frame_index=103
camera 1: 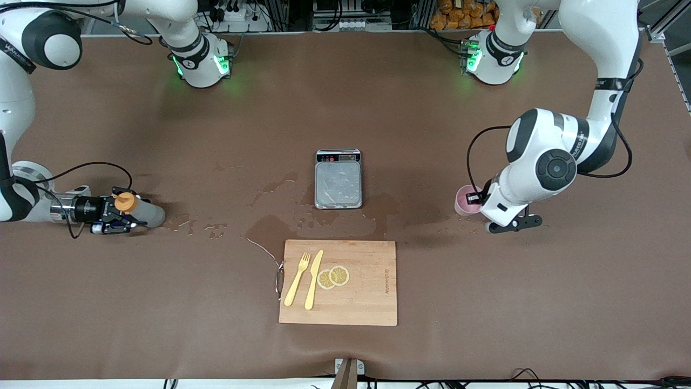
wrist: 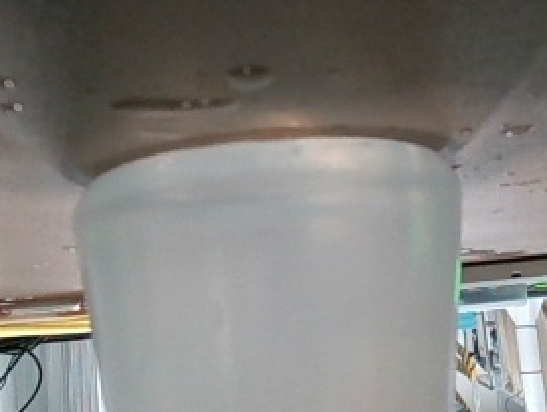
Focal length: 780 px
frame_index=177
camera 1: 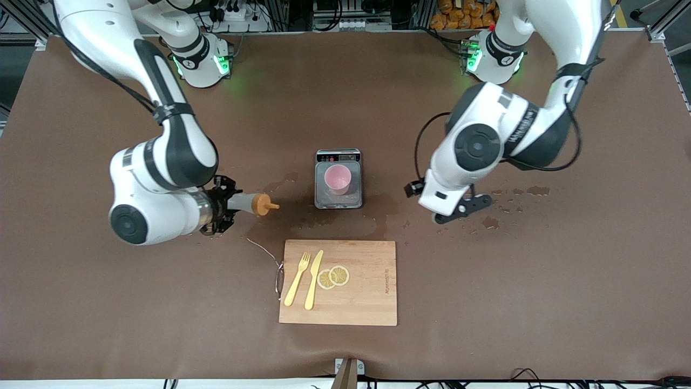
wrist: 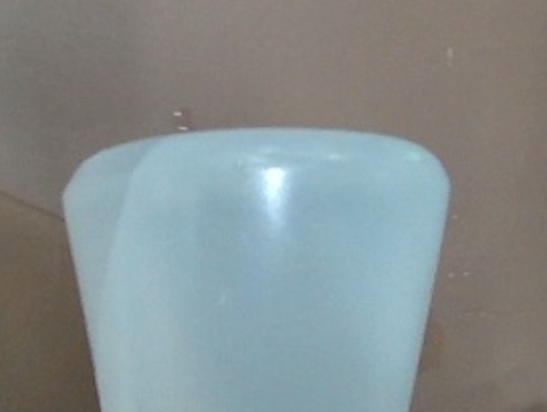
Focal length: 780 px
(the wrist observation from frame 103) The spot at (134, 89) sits 3.6 inches from the camera.
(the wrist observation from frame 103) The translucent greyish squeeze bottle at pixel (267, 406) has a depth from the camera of 4.6 inches.
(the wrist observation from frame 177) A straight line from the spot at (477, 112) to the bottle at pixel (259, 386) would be 12.0 inches long.
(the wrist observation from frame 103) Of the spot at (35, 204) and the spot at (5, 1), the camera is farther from the spot at (35, 204).
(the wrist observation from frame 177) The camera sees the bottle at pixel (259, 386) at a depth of 4.5 inches.
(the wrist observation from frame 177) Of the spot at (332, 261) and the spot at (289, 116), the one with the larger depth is the spot at (289, 116).
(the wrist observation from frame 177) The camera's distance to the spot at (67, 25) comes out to 12.1 inches.
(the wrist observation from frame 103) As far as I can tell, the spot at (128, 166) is 4.9 inches from the camera.
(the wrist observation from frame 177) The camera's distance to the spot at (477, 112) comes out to 15.4 inches.
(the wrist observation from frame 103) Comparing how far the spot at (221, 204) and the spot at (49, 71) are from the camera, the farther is the spot at (221, 204).
